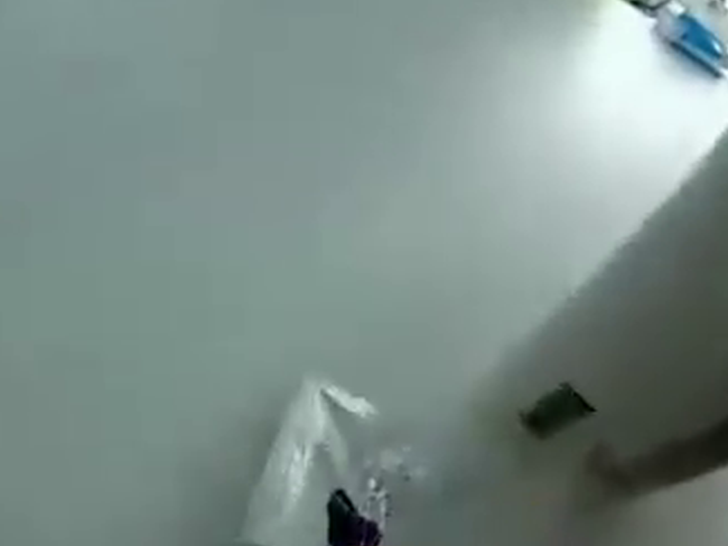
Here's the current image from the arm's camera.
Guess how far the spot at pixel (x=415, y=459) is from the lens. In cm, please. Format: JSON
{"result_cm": 13.6}
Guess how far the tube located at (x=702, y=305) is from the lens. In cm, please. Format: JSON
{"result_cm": 7.8}
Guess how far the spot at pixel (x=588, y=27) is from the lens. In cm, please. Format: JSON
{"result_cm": 46.9}
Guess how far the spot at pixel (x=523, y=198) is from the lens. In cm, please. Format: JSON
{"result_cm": 22.2}
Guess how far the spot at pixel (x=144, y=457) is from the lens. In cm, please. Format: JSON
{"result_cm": 11.7}
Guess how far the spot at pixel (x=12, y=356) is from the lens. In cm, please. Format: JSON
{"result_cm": 12.2}
